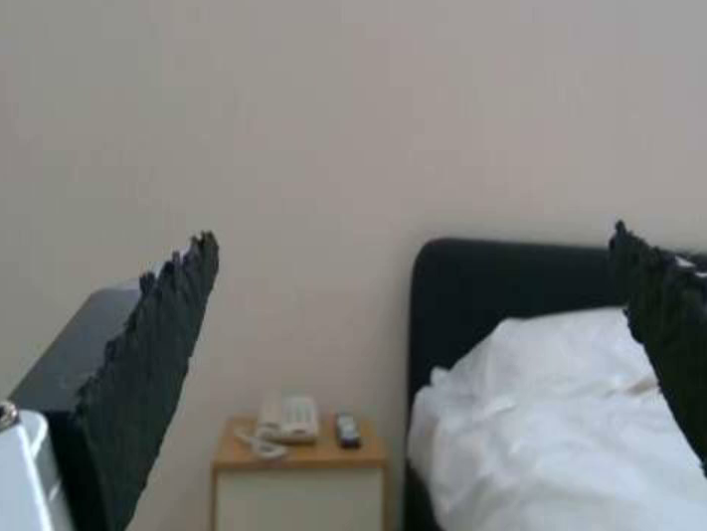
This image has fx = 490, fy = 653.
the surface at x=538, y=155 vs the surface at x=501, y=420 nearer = surface at x=501, y=420
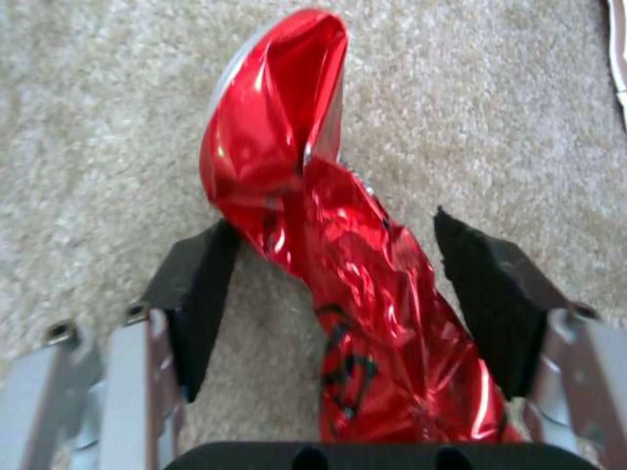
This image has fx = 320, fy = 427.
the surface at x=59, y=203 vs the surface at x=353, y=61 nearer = surface at x=59, y=203
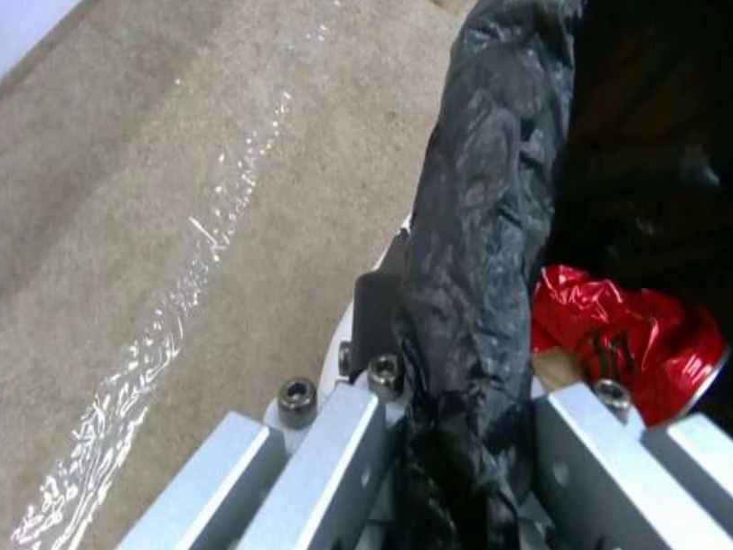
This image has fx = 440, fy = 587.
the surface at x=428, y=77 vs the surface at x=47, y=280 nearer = surface at x=47, y=280
